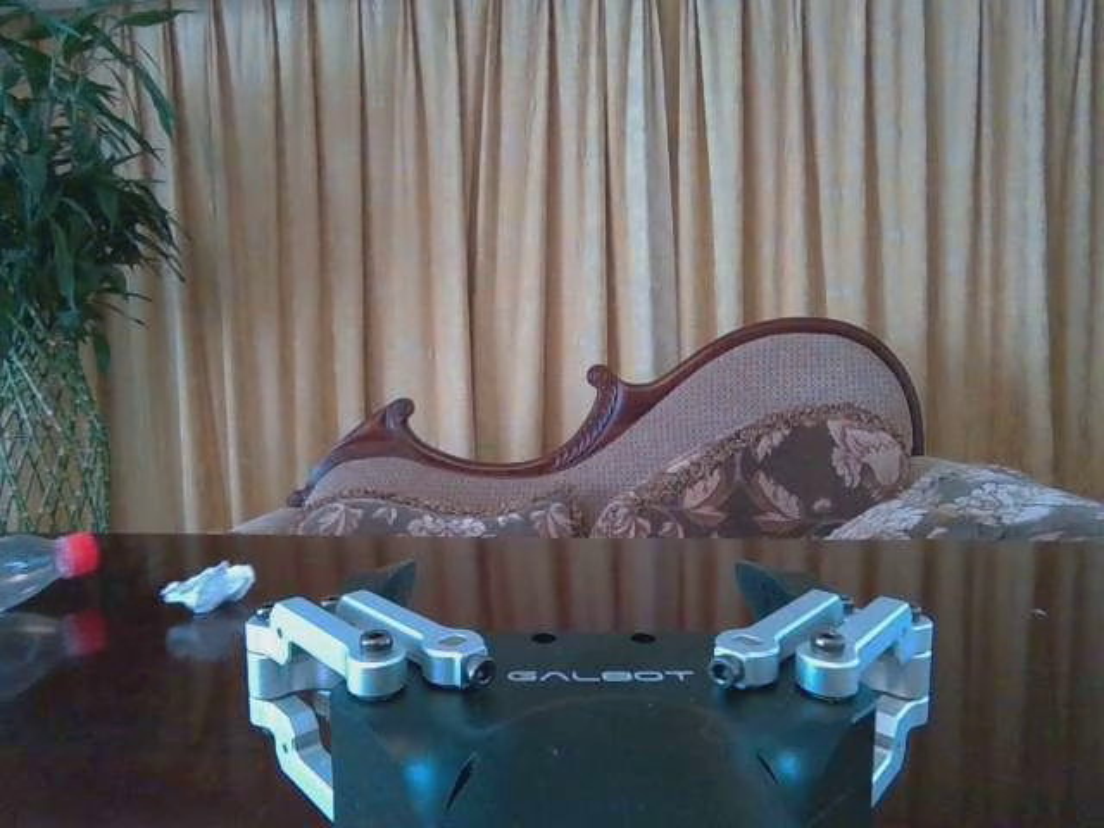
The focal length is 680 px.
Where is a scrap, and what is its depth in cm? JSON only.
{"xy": [209, 589], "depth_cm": 47.9}
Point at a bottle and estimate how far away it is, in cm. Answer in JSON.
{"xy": [35, 563], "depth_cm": 49.7}
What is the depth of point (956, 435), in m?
2.237
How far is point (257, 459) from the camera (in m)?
2.535
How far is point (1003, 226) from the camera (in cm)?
217.8
